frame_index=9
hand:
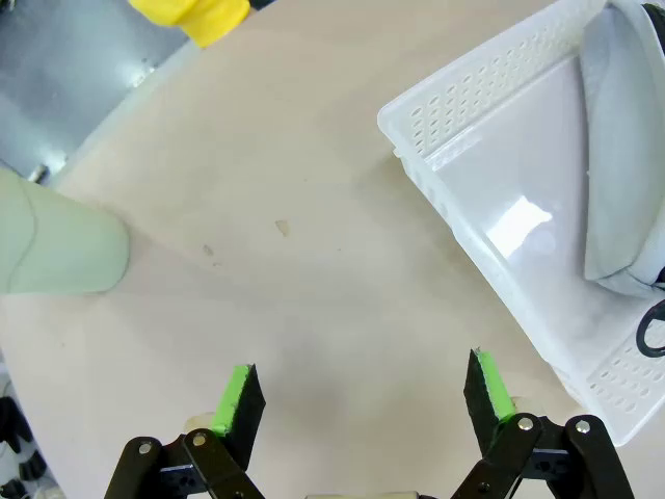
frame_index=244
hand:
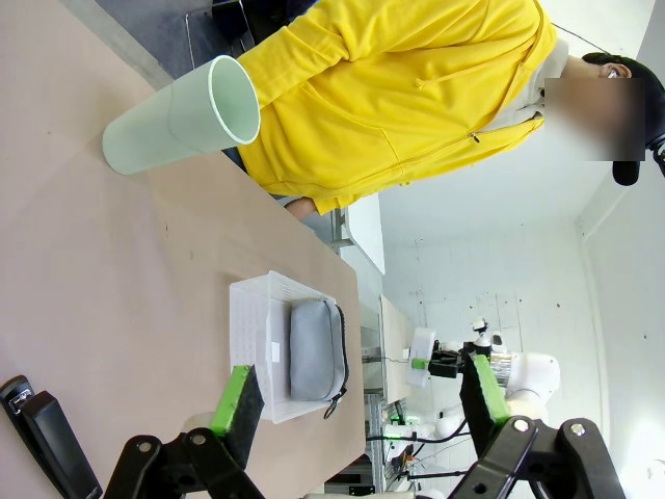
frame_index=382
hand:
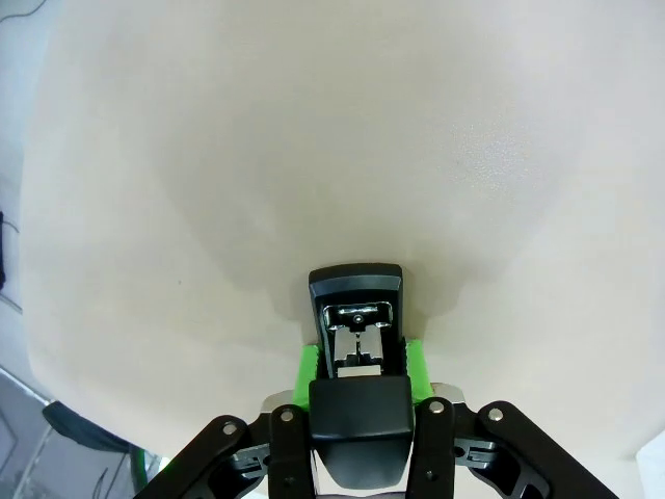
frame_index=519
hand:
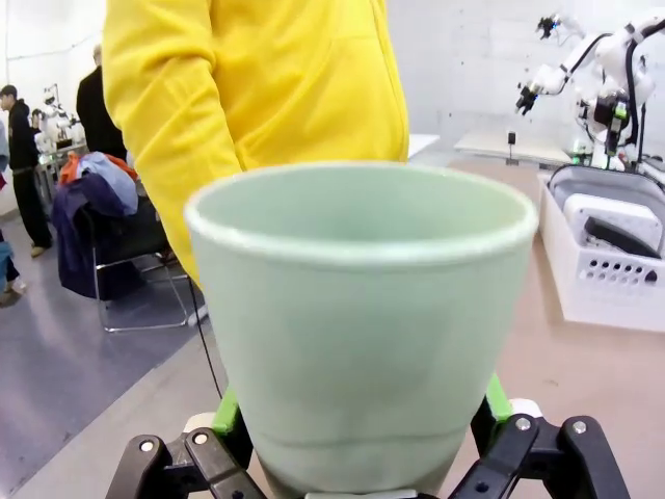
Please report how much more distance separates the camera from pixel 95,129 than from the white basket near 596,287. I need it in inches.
~82.0in
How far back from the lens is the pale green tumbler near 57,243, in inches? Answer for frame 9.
~7.9in
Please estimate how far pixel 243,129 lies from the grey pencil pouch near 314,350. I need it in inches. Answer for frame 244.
~16.2in
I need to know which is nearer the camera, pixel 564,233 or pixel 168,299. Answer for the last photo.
pixel 564,233
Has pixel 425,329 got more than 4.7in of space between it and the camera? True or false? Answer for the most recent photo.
false
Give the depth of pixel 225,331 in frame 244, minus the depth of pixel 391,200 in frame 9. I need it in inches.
10.7in
